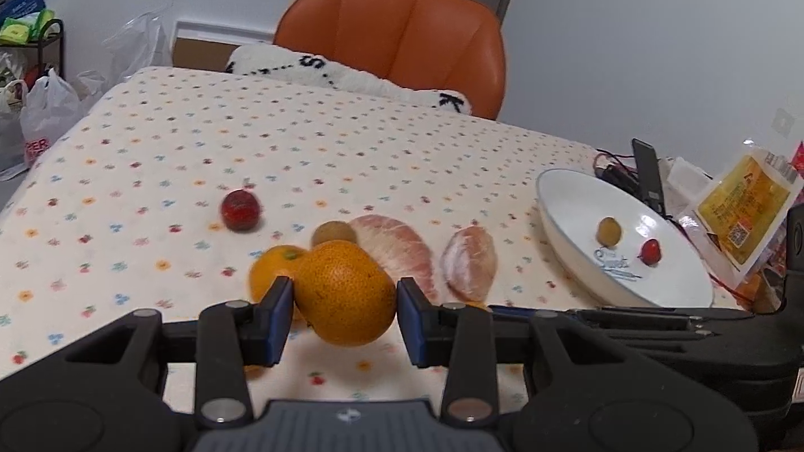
Which side edge, right or left, could the red cherry-like fruit at (240,208) reach with the shorter sideways trip?
A: left
B: right
Answer: A: left
Would `dist(the red cherry-like fruit at (240,208)) < dist(the large orange at (344,295))` evaluate to true, with dist measured from the camera?
A: yes
B: no
Answer: B: no
